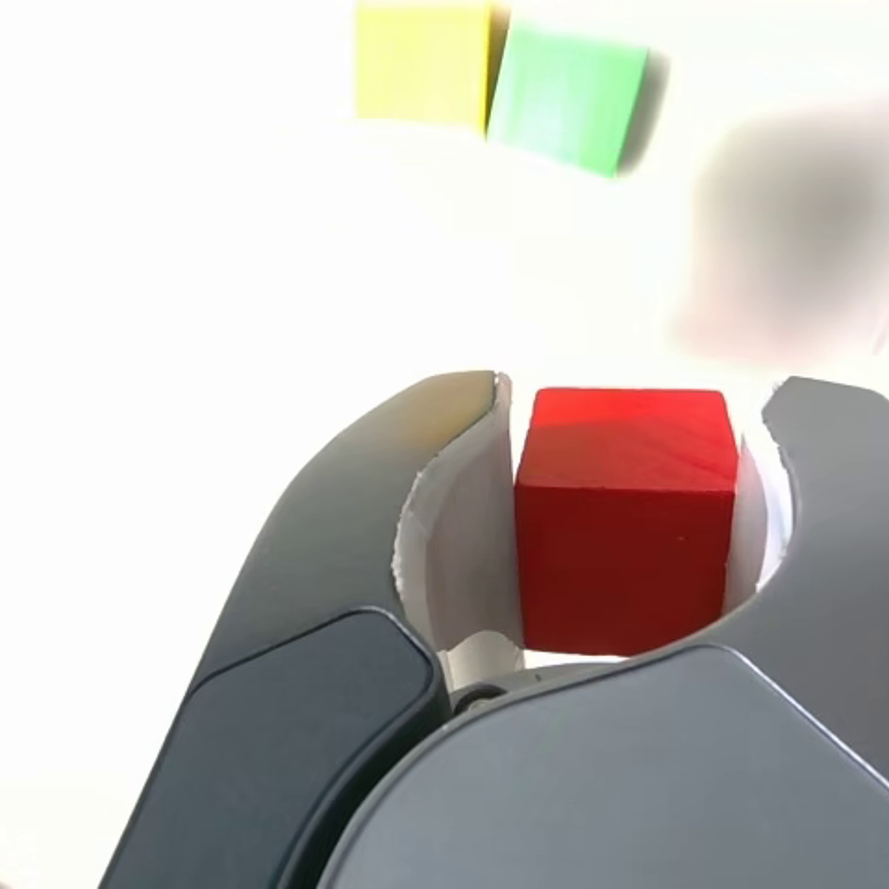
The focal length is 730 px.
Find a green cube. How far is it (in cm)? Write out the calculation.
Location: (563, 100)
Edges: (498, 80), (631, 113)
Size in pixels = √((631 − 498)² + (113 − 80)²) = 137 px
Actual size ≈ 4.2 cm
Depth = focal length × actual size / size in pixels = 730 × 4.2 / 137 = 22.4 cm
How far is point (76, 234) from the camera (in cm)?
29.0
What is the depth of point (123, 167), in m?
0.276
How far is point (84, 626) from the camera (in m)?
0.379
